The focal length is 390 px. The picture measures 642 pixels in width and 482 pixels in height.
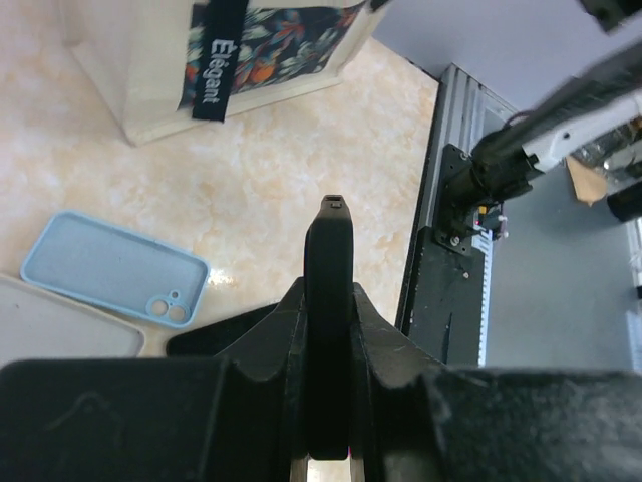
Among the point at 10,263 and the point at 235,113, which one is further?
the point at 235,113

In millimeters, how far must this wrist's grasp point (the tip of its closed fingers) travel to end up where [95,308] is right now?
300

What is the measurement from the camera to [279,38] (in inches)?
16.24

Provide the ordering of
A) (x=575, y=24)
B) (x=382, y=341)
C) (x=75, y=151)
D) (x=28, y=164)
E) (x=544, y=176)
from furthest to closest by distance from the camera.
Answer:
(x=544, y=176) > (x=575, y=24) > (x=75, y=151) > (x=28, y=164) > (x=382, y=341)

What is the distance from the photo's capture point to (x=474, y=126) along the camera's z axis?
0.73 meters

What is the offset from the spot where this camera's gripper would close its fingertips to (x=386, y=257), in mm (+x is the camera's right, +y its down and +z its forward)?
(81, 2, 380)

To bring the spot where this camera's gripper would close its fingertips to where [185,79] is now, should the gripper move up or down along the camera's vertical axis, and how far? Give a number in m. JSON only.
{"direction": "up", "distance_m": 0.182}

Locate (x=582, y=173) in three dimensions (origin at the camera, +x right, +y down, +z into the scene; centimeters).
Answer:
(54.7, -14.6, 82.8)

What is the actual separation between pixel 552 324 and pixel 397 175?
347mm

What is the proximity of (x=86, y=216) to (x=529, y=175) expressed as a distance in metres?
0.51

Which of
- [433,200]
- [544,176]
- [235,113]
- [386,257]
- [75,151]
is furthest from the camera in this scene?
[544,176]

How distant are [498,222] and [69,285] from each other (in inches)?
23.72

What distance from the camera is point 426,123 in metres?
0.67

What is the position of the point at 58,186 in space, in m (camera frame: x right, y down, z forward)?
(-0.260, -0.054, 0.377)

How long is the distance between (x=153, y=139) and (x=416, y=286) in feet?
1.22

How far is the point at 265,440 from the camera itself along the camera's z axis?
2.25 inches

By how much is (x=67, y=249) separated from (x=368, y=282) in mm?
329

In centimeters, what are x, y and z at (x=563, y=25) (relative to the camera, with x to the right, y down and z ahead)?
(41.0, -37.3, 67.0)

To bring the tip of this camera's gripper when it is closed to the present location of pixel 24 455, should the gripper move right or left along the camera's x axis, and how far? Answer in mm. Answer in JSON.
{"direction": "left", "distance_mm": 24}

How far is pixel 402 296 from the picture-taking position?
52.6cm

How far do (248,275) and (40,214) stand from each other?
0.669ft

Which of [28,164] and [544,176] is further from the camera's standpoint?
[544,176]

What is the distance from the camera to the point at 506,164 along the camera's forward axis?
50.3 centimetres

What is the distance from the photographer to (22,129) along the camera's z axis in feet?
1.25

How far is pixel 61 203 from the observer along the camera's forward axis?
0.37m

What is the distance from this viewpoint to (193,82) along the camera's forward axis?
401 mm

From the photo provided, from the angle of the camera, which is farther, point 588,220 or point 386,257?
point 588,220
